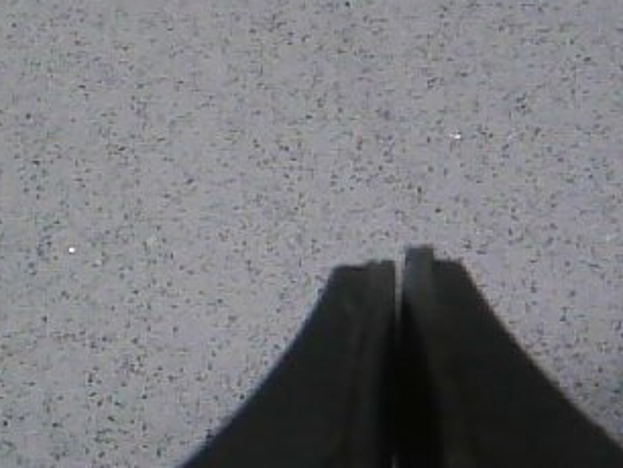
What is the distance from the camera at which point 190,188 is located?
46.9 centimetres

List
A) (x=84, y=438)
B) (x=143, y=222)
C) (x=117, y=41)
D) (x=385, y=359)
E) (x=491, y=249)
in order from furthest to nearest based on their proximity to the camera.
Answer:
(x=117, y=41), (x=143, y=222), (x=84, y=438), (x=491, y=249), (x=385, y=359)

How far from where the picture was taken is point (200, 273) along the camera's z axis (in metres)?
0.449

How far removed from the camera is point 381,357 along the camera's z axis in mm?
103

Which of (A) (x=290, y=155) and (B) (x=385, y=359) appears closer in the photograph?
(B) (x=385, y=359)

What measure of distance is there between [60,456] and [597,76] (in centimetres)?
27.5

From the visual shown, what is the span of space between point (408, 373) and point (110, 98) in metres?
0.417

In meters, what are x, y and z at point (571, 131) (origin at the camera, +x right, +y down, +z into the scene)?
(0.110, -0.043, 0.415)

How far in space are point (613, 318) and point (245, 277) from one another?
0.156 metres

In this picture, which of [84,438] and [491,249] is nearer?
[491,249]

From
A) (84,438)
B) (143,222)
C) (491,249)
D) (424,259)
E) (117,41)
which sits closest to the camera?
(424,259)

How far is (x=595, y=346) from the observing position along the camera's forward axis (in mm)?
379

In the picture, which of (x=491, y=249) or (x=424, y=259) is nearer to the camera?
(x=424, y=259)

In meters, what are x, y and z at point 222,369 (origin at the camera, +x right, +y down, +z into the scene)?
(-0.036, 0.055, 0.428)

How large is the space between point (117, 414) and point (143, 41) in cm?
18.8

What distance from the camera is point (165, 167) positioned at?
0.478 metres

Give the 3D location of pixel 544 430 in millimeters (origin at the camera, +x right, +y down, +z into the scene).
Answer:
(19, 16, 82)

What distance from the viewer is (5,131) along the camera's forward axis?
0.520 meters

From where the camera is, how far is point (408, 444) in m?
0.112

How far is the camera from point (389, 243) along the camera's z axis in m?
0.424

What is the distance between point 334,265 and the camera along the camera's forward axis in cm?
42.8

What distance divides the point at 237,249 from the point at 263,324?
38 mm

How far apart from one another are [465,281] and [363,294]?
1.3 cm
